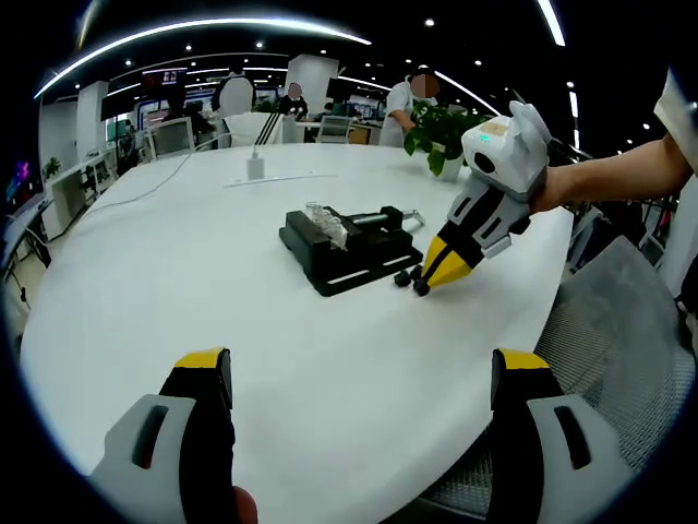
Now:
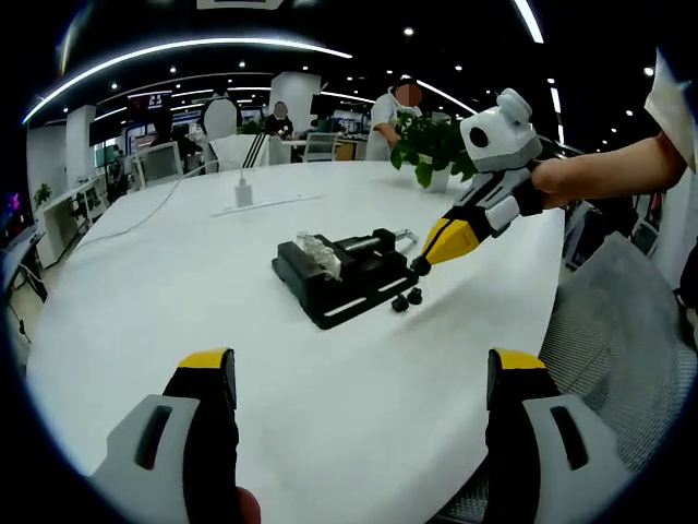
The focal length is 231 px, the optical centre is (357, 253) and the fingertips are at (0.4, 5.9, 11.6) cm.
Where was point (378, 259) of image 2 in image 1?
[385, 235]
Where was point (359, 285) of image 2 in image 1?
[363, 257]
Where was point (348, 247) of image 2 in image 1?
[356, 220]
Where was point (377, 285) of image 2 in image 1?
[382, 260]
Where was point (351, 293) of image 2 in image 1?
[356, 264]
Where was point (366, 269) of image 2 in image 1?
[372, 242]
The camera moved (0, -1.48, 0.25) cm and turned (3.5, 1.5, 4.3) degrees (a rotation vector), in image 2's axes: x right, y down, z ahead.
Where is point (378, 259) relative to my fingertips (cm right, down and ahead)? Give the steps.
Match in image 1: (385, 235)
Lens distortion: small
With the camera's turn undone = (385, 235) rotated by (-3.5, -1.5, -4.3) degrees = (378, 247)
Parallax in y = 247 - 259 = -12 px
Pixels from centre = 247 - 253 = -6 px
Depth = (focal length × move down - pixels from centre × move ahead) / parallax = (231 × (-1.48) - (-6) × 0.25) / (-12) = (-341.88 - (-1.5)) / (-12) = -340.38 / (-12) = 28.4 cm
Right of the camera = (x - centre x) × depth / focal length = (378 - 357) × 28.4 / 231 = 2.6 cm
Down from the camera = (y - centre y) × depth / focal length = (259 - 253) × 28.4 / 231 = 0.7 cm
From the fingertips = (right, down, depth) - fingertips = (2.6, 0.7, 28.4) - (0.4, 5.9, 11.6) = (2.2, -5.2, 16.8) cm
Would closing now pinch that exact spot? no
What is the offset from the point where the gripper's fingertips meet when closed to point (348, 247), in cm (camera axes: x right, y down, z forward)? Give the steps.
Match in image 1: (356, 220)
Lens distortion: small
With the camera's turn undone = (356, 220) rotated by (-3.5, -1.5, -4.3) degrees = (348, 235)
Parallax in y = 235 - 247 = -12 px
Pixels from centre = 235 - 253 = -18 px
Depth = (focal length × move down - pixels from centre × move ahead) / parallax = (231 × (-1.48) - (-18) × 0.25) / (-12) = (-341.88 - (-4.5)) / (-12) = -337.38 / (-12) = 28.1 cm
Right of the camera = (x - centre x) × depth / focal length = (348 - 357) × 28.1 / 231 = -1.1 cm
Down from the camera = (y - centre y) × depth / focal length = (247 - 253) × 28.1 / 231 = -0.7 cm
From the fingertips = (right, down, depth) - fingertips = (-1.1, -0.7, 28.1) - (0.4, 5.9, 11.6) = (-1.5, -6.6, 16.5) cm
Would closing now pinch that exact spot? no
